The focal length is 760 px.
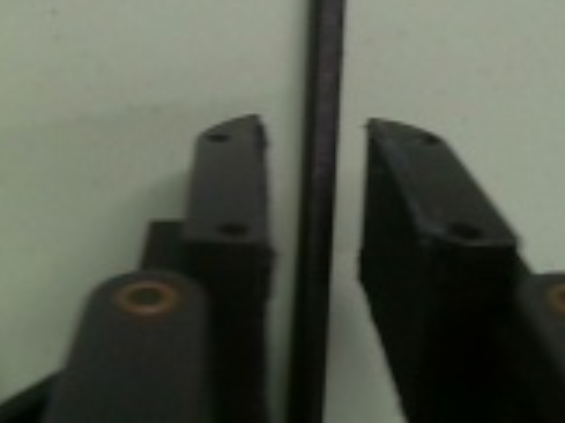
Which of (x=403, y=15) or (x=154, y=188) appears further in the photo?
(x=403, y=15)

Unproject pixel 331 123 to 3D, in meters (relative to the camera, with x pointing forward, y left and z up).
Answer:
(0.118, -0.007, 0.014)

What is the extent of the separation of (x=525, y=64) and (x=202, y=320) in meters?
0.092

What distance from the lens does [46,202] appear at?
0.327 feet

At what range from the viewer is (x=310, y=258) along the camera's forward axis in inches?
4.49

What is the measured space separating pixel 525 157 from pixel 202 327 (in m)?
0.085

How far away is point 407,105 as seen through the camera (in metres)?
0.124

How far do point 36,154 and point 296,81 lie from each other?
0.041 meters

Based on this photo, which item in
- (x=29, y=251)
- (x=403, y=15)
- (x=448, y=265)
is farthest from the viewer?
(x=403, y=15)

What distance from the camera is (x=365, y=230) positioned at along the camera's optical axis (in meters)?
0.094

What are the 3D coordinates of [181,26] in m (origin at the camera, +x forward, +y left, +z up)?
(0.111, 0.015, 0.028)

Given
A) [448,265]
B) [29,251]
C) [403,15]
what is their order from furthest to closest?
[403,15]
[29,251]
[448,265]

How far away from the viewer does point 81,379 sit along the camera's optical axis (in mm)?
61

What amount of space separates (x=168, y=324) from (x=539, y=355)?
33 millimetres

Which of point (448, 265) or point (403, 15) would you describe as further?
point (403, 15)

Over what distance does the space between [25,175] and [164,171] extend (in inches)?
0.76

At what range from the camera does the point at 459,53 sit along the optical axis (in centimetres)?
13.0

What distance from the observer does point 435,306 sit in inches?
2.95

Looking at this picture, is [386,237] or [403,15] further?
[403,15]

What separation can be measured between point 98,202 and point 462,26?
7.1cm

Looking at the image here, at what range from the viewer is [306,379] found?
0.112 meters

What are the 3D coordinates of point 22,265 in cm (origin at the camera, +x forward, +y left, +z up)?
(9.7, 3.4, -0.7)

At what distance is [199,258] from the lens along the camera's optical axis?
74 millimetres
